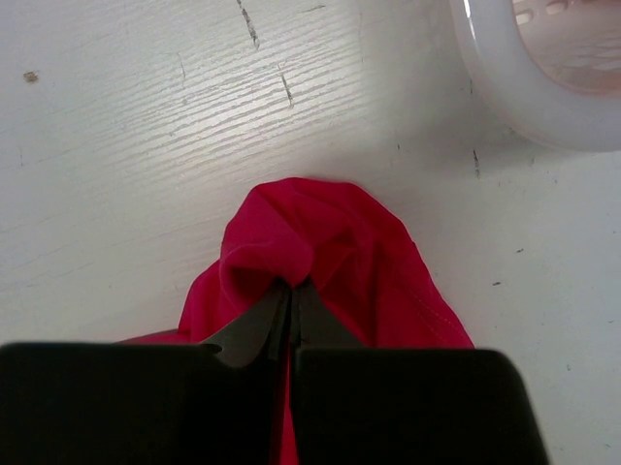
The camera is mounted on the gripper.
How far into the scene is pixel <510, 301>, counting from the camera in mm? A rough figure will do. Answer in a sentence.
It's 216 mm away.
In this photo, does pixel <187, 38> lie less than 290 mm from the point the shot was taken from? Reply YES or NO.
YES
What's the length of the vector from pixel <136, 197> to pixel <49, 294> in mm? A rough figure will do. Answer in a sentence.
It comes to 80 mm.
